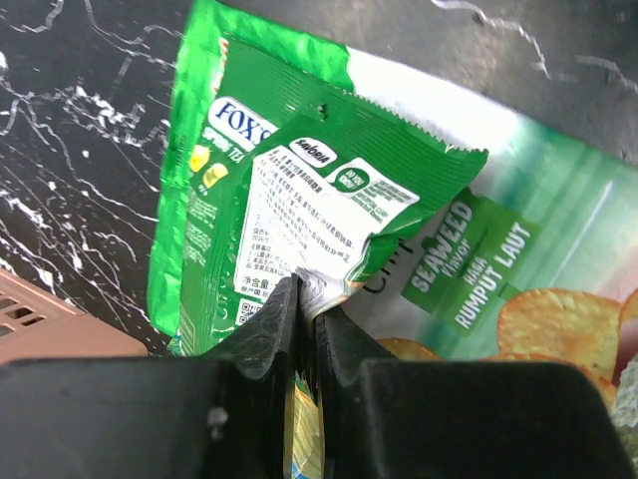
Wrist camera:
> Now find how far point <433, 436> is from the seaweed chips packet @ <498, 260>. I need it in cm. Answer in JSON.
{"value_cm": 11.4}
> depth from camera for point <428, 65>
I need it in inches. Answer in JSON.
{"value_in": 5.7}
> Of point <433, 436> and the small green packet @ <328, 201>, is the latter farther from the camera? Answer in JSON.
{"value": true}
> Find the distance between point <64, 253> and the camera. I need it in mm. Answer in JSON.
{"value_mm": 284}
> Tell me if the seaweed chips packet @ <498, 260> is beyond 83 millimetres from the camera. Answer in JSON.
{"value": true}
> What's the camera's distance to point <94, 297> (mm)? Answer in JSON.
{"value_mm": 281}
